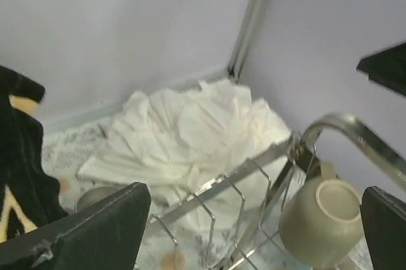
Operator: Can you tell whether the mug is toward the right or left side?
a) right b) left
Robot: a
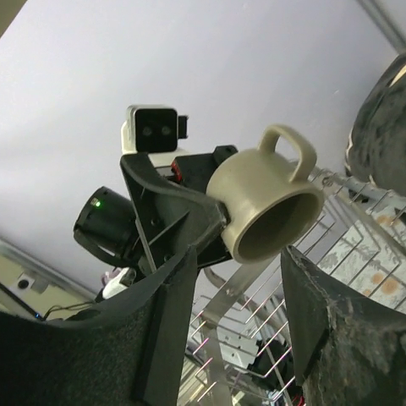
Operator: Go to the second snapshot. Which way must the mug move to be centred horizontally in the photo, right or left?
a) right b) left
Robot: b
